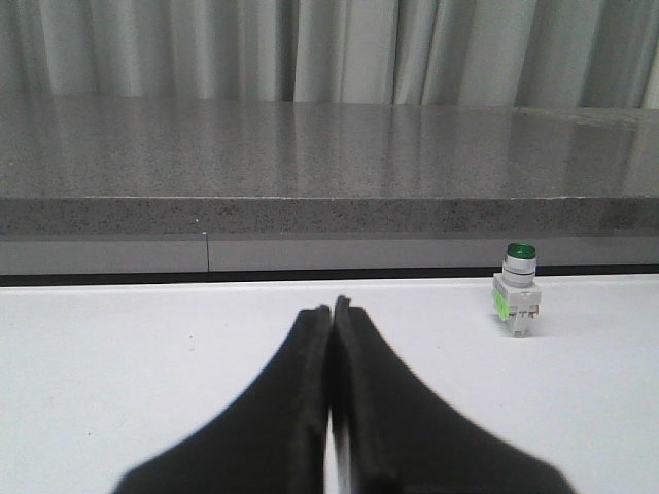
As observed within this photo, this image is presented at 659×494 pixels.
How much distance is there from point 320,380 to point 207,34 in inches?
42.32

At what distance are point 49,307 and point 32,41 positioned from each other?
806 millimetres

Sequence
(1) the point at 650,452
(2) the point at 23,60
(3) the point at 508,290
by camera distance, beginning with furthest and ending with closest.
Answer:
1. (2) the point at 23,60
2. (3) the point at 508,290
3. (1) the point at 650,452

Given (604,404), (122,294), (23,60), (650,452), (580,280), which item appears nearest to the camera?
(650,452)

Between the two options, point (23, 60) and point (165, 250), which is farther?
point (23, 60)

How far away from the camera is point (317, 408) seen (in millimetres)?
77

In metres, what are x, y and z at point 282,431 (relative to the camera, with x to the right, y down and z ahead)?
(-0.006, 0.027, 0.067)

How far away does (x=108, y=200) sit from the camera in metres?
0.483

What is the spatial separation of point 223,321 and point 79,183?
0.212 m

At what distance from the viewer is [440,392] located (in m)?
0.385

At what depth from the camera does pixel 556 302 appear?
0.519 m

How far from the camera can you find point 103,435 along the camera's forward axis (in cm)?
33.7

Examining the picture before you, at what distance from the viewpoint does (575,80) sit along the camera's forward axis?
1.191 meters

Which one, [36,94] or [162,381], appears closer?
[162,381]

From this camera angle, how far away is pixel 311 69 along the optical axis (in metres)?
1.090

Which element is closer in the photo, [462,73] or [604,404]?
[604,404]

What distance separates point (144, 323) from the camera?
0.458 metres

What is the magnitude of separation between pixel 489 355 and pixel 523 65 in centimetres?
92.6

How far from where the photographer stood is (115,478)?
12.08 inches

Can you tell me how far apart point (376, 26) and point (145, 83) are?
19.82 inches

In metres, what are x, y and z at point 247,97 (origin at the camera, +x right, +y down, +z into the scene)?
(-0.185, -0.283, 1.129)

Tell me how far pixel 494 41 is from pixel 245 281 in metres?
0.902

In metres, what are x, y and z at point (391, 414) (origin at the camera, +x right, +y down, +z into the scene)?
(0.009, 0.027, 0.071)
